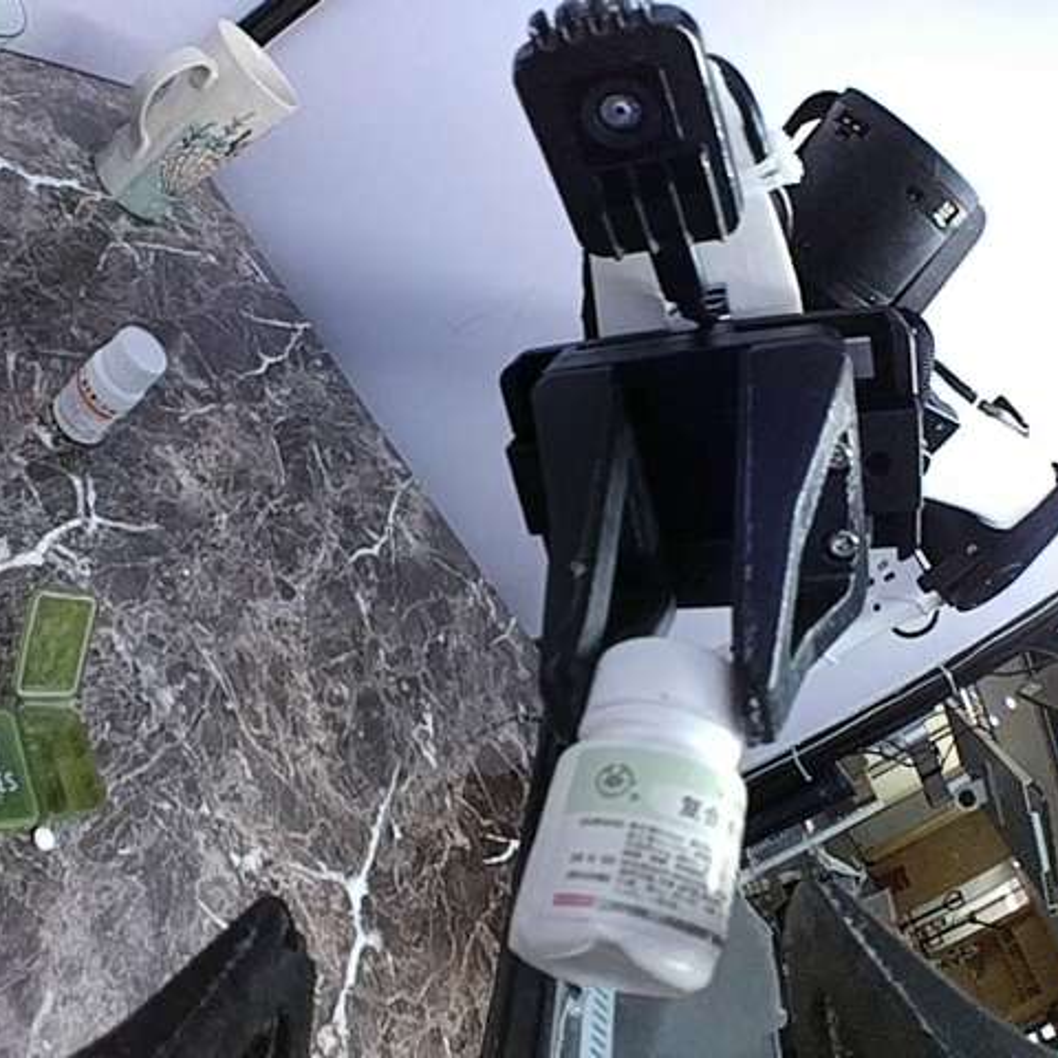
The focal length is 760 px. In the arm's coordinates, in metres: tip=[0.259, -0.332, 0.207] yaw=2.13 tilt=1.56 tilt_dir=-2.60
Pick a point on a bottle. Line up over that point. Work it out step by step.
Bottle: at (624, 902)
Spot straight below the gripper: (553, 933)
Error right in the image ≈ -0.003 m
Error up in the image ≈ -0.001 m
Image right, in the arm's axes = (cos(yaw), sin(yaw)) = (cos(2.13), sin(2.13)) = (-0.531, 0.848)
Image up, in the arm's axes = (-sin(yaw), cos(yaw)) = (-0.848, -0.531)
Move = error right * image right + error up * image up = -0.003 * (-0.531, 0.848) + (-0.001) * (-0.848, -0.531) = (0.002, -0.002) m
Target = tip + move = (0.259, -0.332) + (0.002, -0.002) = (0.261, -0.334) m
Length of the move = sqrt(0.002^2 + (-0.002)^2) = 0.003 m
Lined up before the move (within 0.02 m)? 0.003 < 0.02, so yes
